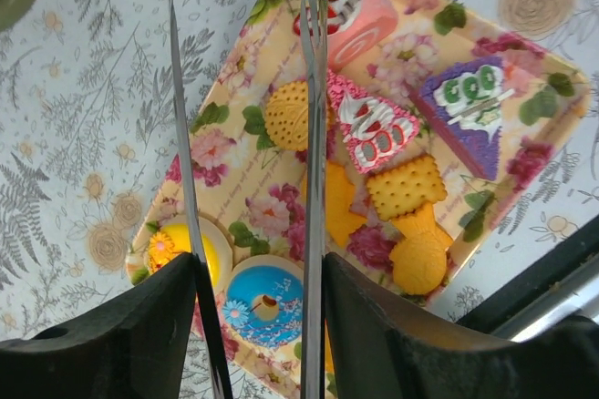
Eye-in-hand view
1. which way should the purple cake slice move sideways to be horizontally centered in the image? pick one please.
a: left
b: right
a
2. which direction does the purple cake slice need to be dragged to reach the round cookie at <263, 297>, right or left?
a: left
b: right
a
3. Find the floral tray at <247, 172> in the image. Is the purple cake slice to the right or left of it?
a: left
b: right
b
4. If you start at the purple cake slice and move toward the floral tray at <247, 172> in the picture, do you go down or up?
a: up
b: down
b
5. Regarding the picture, is the round cookie down or up from the purple cake slice?
a: up
b: down
b
